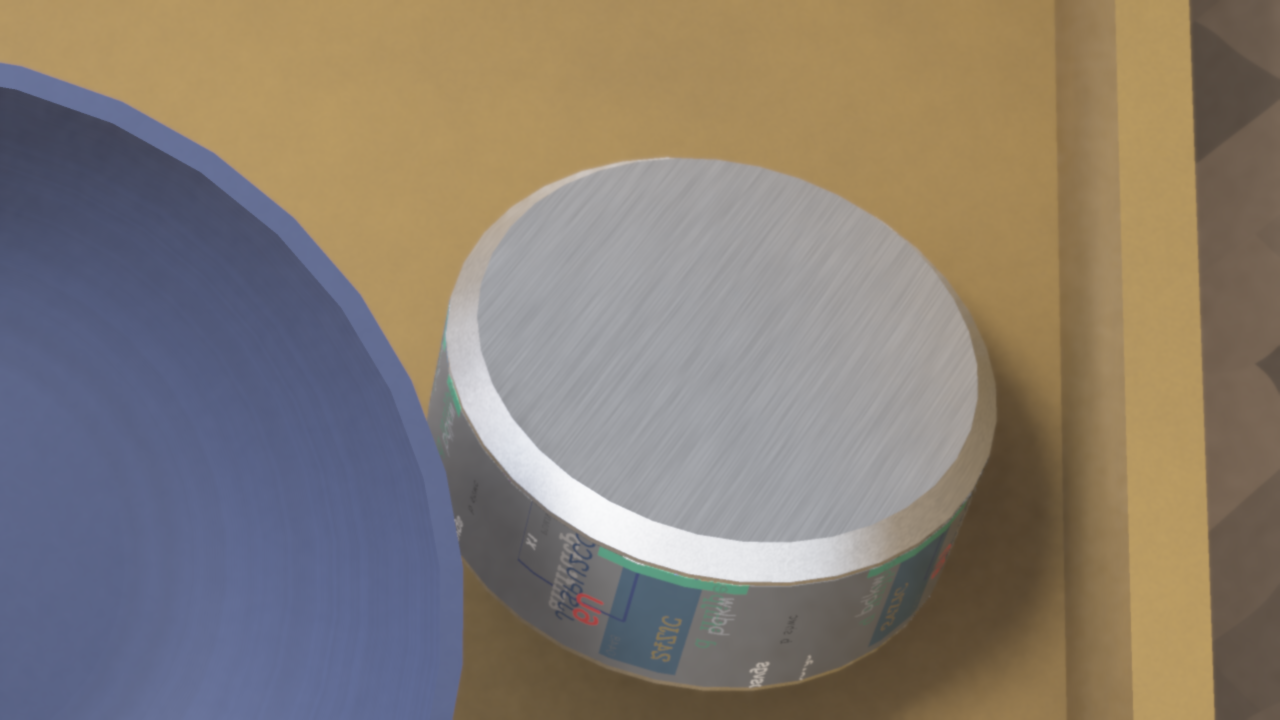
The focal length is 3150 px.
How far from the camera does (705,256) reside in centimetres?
48.6

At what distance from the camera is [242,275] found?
0.42 m

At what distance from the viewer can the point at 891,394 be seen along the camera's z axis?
0.47 m

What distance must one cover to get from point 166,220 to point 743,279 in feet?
0.34

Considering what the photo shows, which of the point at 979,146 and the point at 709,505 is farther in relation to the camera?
the point at 979,146

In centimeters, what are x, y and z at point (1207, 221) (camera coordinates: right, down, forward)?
(9.7, -2.4, 53.8)

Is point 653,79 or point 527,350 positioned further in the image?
point 653,79

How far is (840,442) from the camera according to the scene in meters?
0.47

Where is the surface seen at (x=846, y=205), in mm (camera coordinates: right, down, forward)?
(33, -24, 499)

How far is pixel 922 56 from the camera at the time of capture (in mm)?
547

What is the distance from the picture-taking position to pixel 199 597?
444mm

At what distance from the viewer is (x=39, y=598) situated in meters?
0.44

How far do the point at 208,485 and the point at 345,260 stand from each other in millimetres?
100

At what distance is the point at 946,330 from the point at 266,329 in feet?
0.38

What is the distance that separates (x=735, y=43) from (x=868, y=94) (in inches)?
0.98

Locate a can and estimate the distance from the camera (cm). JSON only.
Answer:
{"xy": [708, 422], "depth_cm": 46.4}

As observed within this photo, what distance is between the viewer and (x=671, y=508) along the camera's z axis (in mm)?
452

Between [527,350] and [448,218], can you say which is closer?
[527,350]
